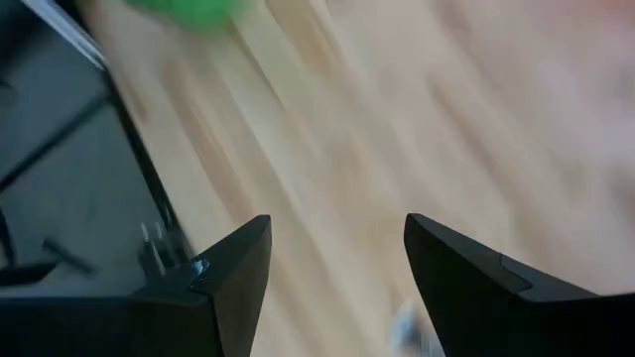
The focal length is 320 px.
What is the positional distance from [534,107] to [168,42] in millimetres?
433

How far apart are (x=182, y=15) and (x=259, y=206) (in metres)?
0.219

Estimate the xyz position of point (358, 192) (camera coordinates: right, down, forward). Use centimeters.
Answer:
(4.3, 1.5, 33.1)

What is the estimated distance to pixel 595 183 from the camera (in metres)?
0.269

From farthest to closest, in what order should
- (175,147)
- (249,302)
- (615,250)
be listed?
1. (175,147)
2. (615,250)
3. (249,302)

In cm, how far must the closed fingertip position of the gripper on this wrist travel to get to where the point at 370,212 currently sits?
22.1

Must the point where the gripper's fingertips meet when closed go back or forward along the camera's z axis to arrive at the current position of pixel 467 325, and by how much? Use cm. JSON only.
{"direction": "back", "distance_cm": 3.5}

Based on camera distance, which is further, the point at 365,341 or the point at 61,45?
the point at 61,45

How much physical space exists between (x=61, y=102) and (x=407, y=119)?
1.672 ft

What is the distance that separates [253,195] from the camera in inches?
14.49

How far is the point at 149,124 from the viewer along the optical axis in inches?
16.75

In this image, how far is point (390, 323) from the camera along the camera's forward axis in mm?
310

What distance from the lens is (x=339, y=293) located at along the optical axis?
0.328 m

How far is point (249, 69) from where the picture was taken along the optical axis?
384mm

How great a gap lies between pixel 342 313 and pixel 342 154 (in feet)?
0.534

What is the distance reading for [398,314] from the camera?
1.014ft

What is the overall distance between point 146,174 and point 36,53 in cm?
30.9

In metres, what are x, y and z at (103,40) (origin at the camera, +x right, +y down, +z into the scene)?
(-0.311, -0.201, 0.467)

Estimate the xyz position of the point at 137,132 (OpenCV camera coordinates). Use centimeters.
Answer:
(-24.0, -6.1, 43.1)

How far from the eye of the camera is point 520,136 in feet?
0.949

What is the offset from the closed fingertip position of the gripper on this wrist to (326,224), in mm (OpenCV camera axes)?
(0, 30, 229)

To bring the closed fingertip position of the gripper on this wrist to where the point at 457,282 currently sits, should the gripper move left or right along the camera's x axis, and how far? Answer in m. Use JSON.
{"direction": "right", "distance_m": 0.023}

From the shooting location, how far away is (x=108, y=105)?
1.487 feet

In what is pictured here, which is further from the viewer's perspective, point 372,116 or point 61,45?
point 61,45

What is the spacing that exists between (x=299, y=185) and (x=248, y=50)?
0.582 ft

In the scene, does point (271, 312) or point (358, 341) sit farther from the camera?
point (271, 312)

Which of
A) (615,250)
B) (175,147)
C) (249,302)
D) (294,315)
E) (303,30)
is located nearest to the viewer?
(249,302)
